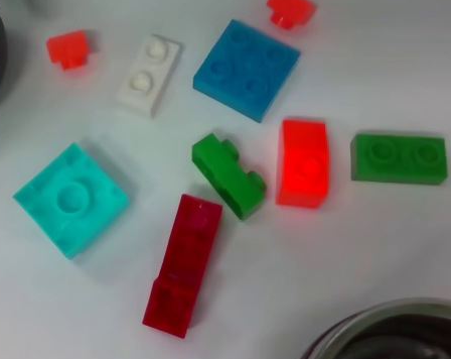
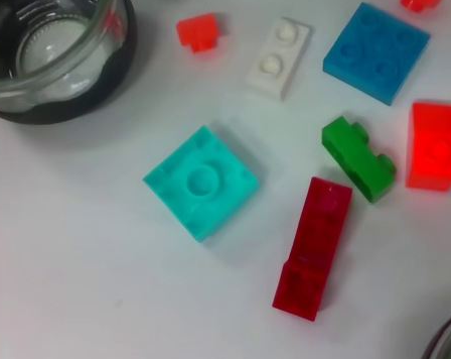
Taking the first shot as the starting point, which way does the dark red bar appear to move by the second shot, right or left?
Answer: Right.
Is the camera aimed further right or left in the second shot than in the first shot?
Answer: Left.
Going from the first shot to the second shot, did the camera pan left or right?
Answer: Left.
